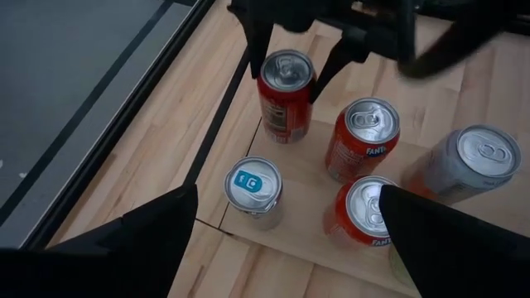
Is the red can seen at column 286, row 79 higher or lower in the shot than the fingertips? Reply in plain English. In the shot, the red can seen at column 286, row 79 appears higher than the fingertips.
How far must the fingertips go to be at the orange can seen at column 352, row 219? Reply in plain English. The separation between the fingertips and the orange can seen at column 352, row 219 measures 14.5 cm.
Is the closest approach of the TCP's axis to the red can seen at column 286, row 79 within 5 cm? Yes
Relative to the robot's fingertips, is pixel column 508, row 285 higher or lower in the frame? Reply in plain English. In the frame, pixel column 508, row 285 appears lower than the robot's fingertips.
